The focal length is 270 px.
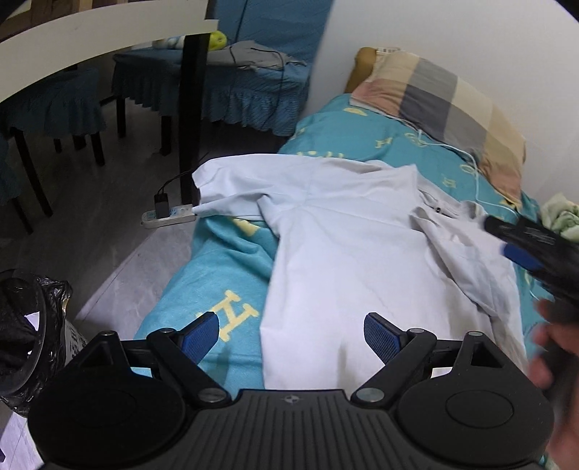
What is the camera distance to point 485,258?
0.363 metres

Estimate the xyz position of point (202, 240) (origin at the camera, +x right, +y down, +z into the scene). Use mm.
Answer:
(-117, -17, 340)

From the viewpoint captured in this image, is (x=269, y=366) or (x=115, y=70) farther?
(x=115, y=70)

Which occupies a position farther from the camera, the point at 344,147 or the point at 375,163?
the point at 344,147

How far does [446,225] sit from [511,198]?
1.976ft

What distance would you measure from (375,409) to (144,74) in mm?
1113

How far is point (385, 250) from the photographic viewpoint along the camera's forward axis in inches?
12.62

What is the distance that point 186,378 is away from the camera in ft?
0.219

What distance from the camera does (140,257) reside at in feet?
2.299

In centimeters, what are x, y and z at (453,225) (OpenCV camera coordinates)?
(26.5, -4.6, 38.7)

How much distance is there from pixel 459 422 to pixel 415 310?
0.837 ft

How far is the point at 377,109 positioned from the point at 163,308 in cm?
80.2

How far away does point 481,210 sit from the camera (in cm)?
45.5

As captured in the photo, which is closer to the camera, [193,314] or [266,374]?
[266,374]

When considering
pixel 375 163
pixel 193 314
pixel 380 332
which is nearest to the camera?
pixel 380 332

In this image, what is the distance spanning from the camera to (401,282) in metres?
0.296

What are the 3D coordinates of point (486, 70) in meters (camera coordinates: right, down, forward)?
(0.820, -0.773, 0.711)

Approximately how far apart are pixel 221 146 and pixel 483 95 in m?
1.099

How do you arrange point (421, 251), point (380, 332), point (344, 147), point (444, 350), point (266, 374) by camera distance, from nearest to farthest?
point (444, 350)
point (380, 332)
point (266, 374)
point (421, 251)
point (344, 147)

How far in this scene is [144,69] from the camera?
2.309 feet

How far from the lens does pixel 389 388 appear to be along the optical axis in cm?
6.3

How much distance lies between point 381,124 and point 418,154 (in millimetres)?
136

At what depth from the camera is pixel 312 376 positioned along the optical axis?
0.679 feet
